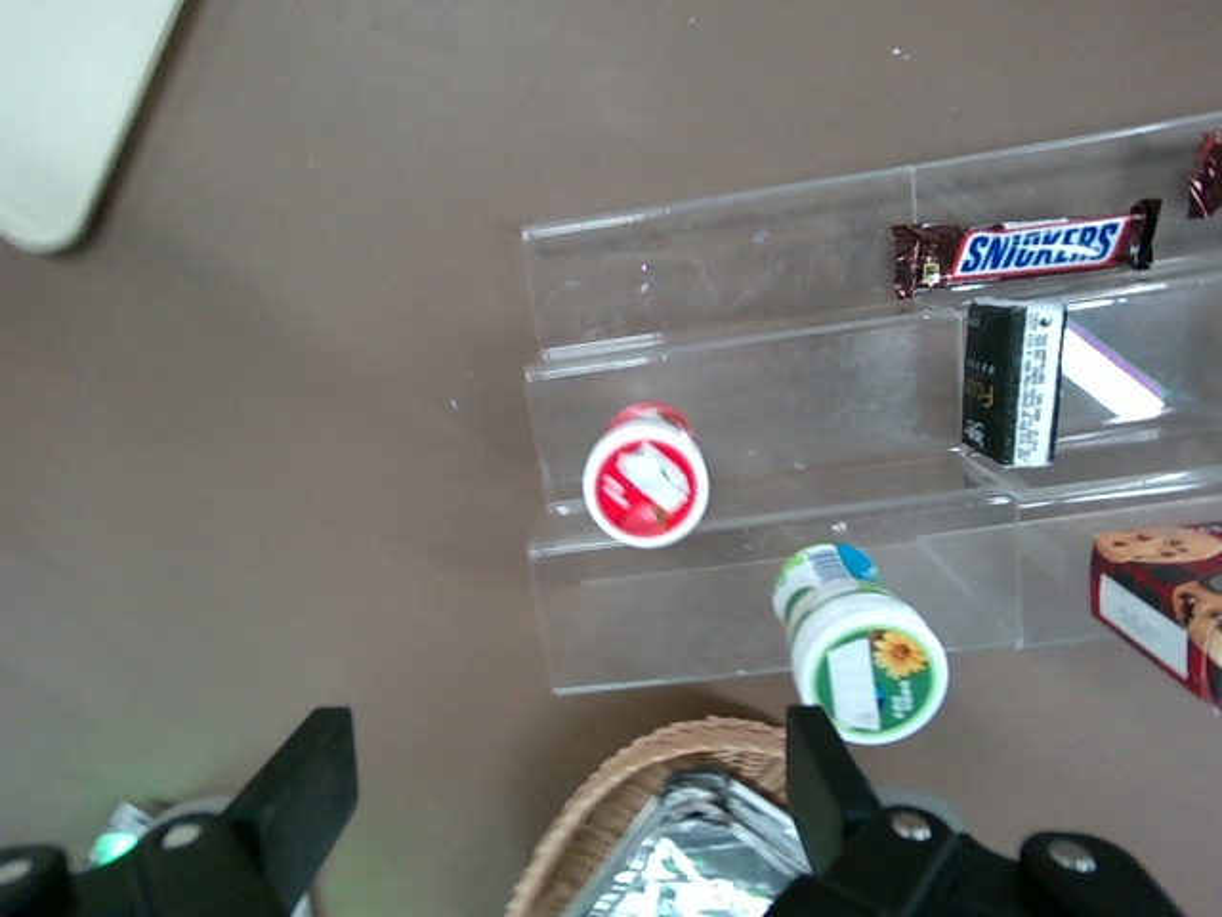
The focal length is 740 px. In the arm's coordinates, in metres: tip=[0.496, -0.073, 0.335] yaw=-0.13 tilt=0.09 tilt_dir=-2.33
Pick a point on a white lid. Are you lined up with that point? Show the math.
White lid: at (646, 476)
Spot straight below the gripper: (620, 502)
Error right in the image: about 0.012 m
Error up in the image: about 0.012 m
Image right, in the arm's axes = (cos(yaw), sin(yaw)) = (cos(-0.13), sin(-0.13)) = (0.992, -0.130)
Image up, in the arm's axes = (-sin(yaw), cos(yaw)) = (0.130, 0.992)
Move = error right * image right + error up * image up = 0.012 * (0.992, -0.130) + 0.012 * (0.130, 0.992) = (0.013, 0.010) m
Target = tip + move = (0.496, -0.073) + (0.013, 0.010) = (0.509, -0.063) m
Distance to move = sqrt(0.013^2 + 0.010^2) = 0.016 m
Lined up (within 0.02 m)? 0.016 < 0.02, so yes
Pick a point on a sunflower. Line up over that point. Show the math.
Sunflower: at (902, 658)
Spot straight below the gripper: (620, 502)
Error right in the image: about 0.107 m
Error up in the image: about -0.044 m
Image right, in the arm's axes = (cos(yaw), sin(yaw)) = (cos(-0.13), sin(-0.13)) = (0.992, -0.130)
Image up, in the arm's axes = (-sin(yaw), cos(yaw)) = (0.130, 0.992)
Move = error right * image right + error up * image up = 0.107 * (0.992, -0.130) + (-0.044) * (0.130, 0.992) = (0.100, -0.058) m
Target = tip + move = (0.496, -0.073) + (0.100, -0.058) = (0.596, -0.131) m
Distance to move = sqrt(0.100^2 + (-0.058)^2) = 0.116 m
Already lined up (within 0.02 m)? 0.116 >= 0.02, so no
